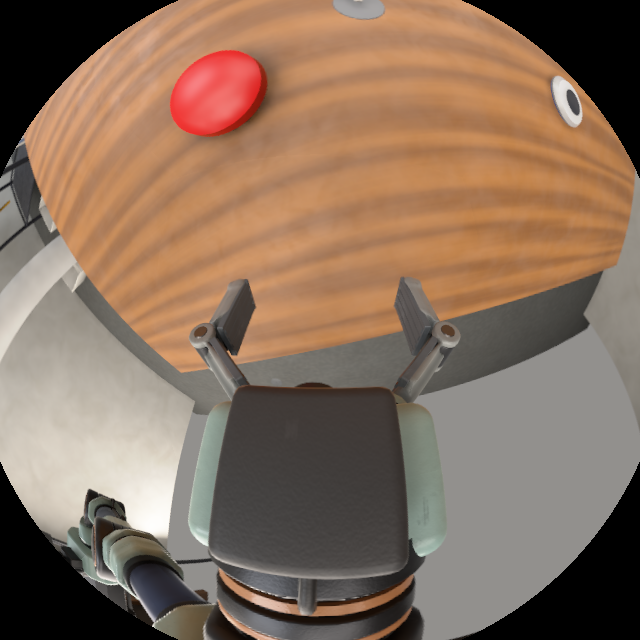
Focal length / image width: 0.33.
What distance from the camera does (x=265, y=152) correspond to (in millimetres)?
152

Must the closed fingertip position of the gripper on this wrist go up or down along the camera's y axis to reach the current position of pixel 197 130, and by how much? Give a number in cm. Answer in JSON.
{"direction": "up", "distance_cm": 15.0}

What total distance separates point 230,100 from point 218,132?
0.03 meters

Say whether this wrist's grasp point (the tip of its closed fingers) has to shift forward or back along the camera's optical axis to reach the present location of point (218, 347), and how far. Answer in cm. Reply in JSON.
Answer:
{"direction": "back", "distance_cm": 4.6}

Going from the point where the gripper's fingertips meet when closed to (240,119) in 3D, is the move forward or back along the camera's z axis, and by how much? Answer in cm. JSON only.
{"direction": "back", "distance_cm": 2.2}

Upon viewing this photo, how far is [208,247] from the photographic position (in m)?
0.23

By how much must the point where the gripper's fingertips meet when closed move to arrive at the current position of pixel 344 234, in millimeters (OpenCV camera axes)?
(24, -74, 81)

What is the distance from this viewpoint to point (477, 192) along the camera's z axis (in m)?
0.16

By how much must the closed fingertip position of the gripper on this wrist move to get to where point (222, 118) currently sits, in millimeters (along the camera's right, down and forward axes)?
(-84, -150, -30)

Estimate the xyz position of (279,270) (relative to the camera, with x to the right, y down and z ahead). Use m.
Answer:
(-0.050, -0.061, 0.251)

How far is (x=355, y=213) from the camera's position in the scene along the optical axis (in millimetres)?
198

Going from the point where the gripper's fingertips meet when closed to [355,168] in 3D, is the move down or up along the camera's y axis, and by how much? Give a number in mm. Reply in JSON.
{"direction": "up", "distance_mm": 126}

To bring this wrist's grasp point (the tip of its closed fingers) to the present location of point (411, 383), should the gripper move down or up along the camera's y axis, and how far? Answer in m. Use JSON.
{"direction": "down", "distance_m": 0.044}

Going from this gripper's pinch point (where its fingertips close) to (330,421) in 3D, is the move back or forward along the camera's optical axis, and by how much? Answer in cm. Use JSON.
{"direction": "back", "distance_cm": 10.3}

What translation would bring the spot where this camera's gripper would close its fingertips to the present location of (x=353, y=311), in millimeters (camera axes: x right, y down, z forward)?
(45, 7, 161)

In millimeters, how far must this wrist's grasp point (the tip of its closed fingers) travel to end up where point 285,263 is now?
127

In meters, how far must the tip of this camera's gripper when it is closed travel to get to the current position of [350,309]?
0.16

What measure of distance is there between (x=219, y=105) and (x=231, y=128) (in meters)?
0.03

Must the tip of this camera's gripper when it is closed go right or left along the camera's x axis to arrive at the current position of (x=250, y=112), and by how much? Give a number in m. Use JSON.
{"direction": "left", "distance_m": 0.063}

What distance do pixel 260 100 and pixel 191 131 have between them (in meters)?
0.07
